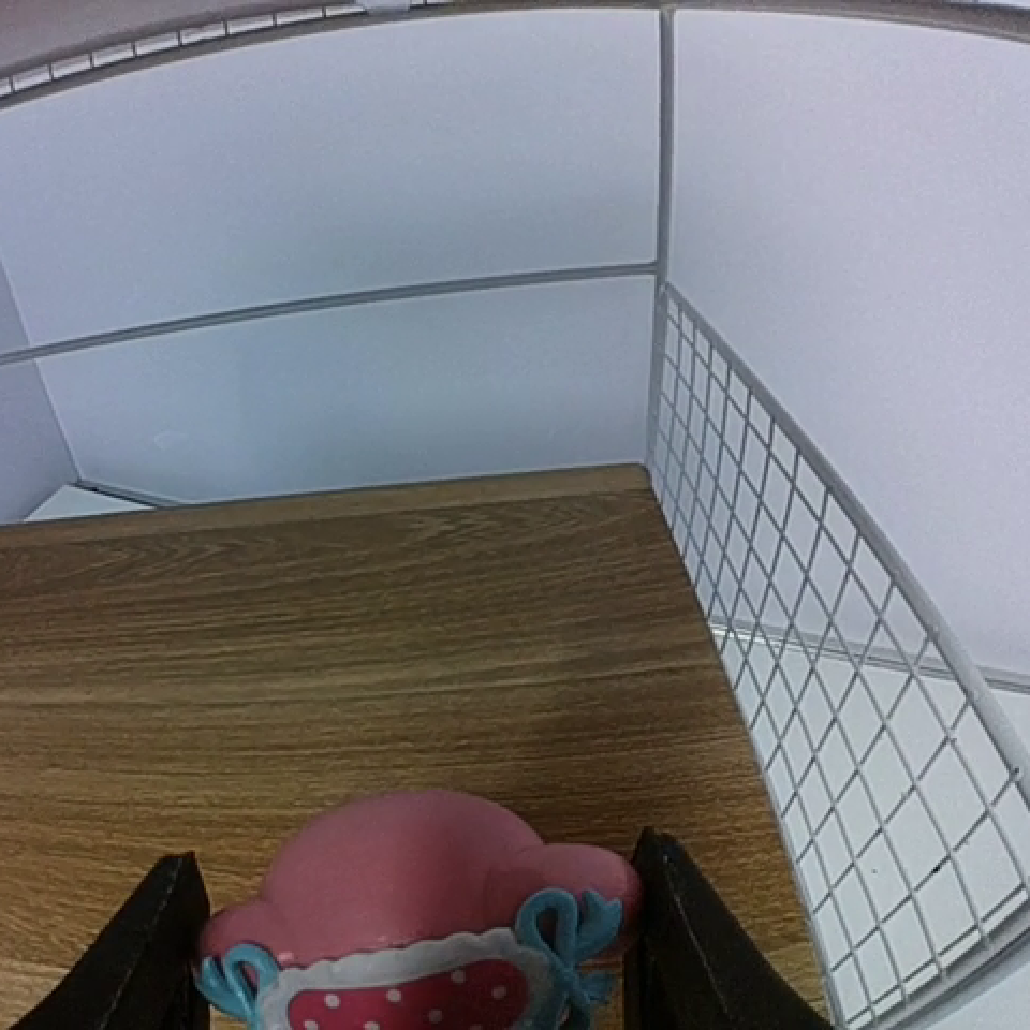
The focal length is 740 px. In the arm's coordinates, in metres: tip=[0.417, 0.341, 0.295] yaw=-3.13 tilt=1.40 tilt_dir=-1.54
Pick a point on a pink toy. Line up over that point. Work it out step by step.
Pink toy: pixel (419, 910)
Where the gripper would land: (407, 892)
Error right in the picture: about 0.004 m
Error up in the picture: about -0.011 m
Picture right, in the arm's axes = (cos(yaw), sin(yaw)) = (cos(-3.13), sin(-3.13)) = (-1.000, -0.012)
Picture up, in the arm's axes = (-sin(yaw), cos(yaw)) = (0.012, -1.000)
Move = error right * picture right + error up * picture up = 0.004 * (-1.000, -0.012) + (-0.011) * (0.012, -1.000) = (-0.004, 0.011) m
Target = tip + move = (0.417, 0.341) + (-0.004, 0.011) = (0.413, 0.352) m
Length of the move = sqrt((-0.004)^2 + 0.011^2) = 0.012 m
Lined up to begin with (within 0.02 m)? 0.012 < 0.02, so yes
